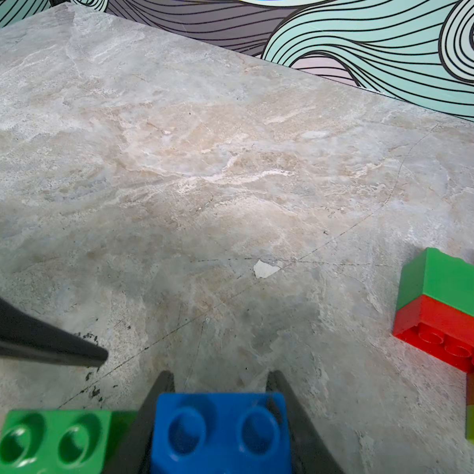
From the lens, the dark green brick located at 59,441 is about 0.08m away.
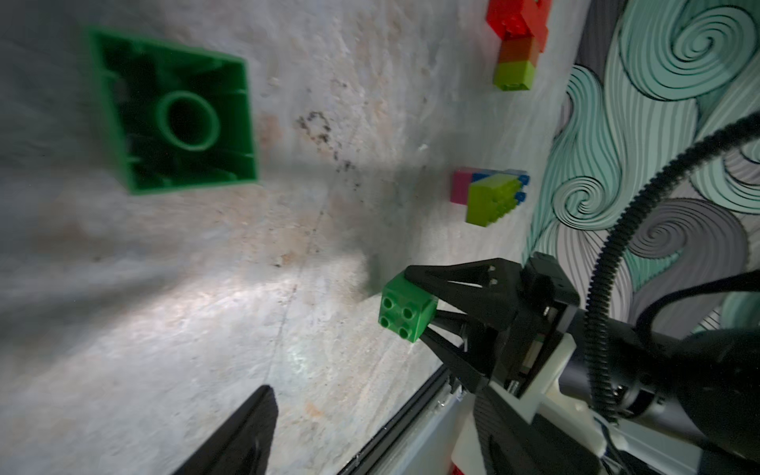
From the lens, the lime brick located at 513,76 is about 0.28m away.
